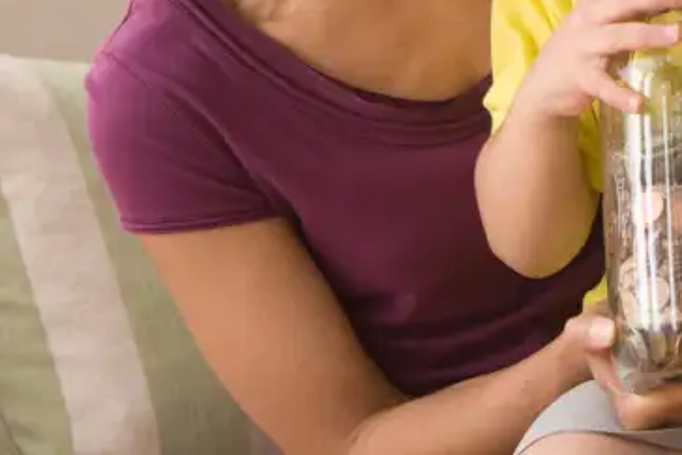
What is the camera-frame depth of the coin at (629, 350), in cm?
160.1
